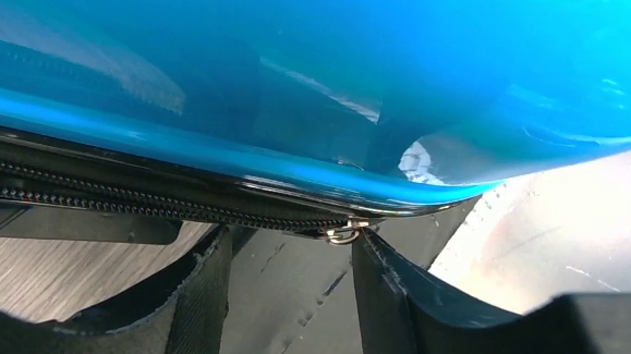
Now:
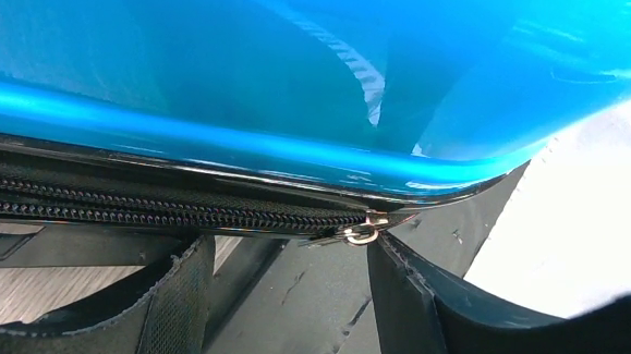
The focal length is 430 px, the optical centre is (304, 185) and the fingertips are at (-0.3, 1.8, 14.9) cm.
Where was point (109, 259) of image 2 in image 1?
[101, 236]
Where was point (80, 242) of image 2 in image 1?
[73, 218]
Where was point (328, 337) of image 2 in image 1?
[303, 305]
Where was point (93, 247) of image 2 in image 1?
[86, 224]
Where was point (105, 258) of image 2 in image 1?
[97, 235]
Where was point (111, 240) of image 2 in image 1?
[103, 218]
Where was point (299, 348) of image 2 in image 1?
[274, 313]
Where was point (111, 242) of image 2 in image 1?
[103, 220]
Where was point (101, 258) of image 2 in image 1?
[94, 235]
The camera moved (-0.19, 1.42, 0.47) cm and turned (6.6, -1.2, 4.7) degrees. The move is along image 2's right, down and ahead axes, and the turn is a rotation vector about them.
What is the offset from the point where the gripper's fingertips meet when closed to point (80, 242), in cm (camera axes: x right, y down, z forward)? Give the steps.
Match in image 1: (73, 218)
Lens distortion: small
Without the rotation = (73, 218) rotated by (-6.6, 1.2, -4.7) degrees = (86, 287)
Shift in y = 287 - 242 = 45 px
Pixels from centre = 287 - 185 = 102 px
Depth = (focal length * move down - pixels from centre * move ahead) / shift = (430 * 1.42 - 102 * 0.47) / 45 = (610.6 - 47.94) / 45 = 562.66 / 45 = 12.5 cm
Right of the camera = (x - centre x) * depth / focal length = (80 - 304) * 12.5 / 430 = -6.5 cm
Down from the camera = (y - centre y) * depth / focal length = (242 - 185) * 12.5 / 430 = 1.7 cm
Offset = (right, down, depth) - fingertips = (-6.5, 1.7, 12.5) - (-0.3, 1.8, 14.9) = (-6.2, -0.1, -2.4) cm
If I closed now, would that point be between the fingertips? no
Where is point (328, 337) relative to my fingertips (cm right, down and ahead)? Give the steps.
Match in image 1: (303, 305)
Lens distortion: small
Without the rotation = (303, 305) rotated by (-6.6, 1.2, -4.7) degrees = (324, 360)
Shift in y = 360 - 337 = 23 px
Pixels from centre = 360 - 185 = 175 px
Depth = (focal length * move down - pixels from centre * move ahead) / shift = (430 * 1.42 - 175 * 0.47) / 23 = (610.6 - 82.25) / 23 = 528.35 / 23 = 23.0 cm
Right of the camera = (x - centre x) * depth / focal length = (328 - 304) * 23.0 / 430 = 1.3 cm
Down from the camera = (y - centre y) * depth / focal length = (337 - 185) * 23.0 / 430 = 8.1 cm
Offset = (right, down, depth) - fingertips = (1.3, 8.1, 23.0) - (-0.3, 1.8, 14.9) = (1.6, 6.3, 8.1) cm
If I closed now, would that point be between the fingertips? no
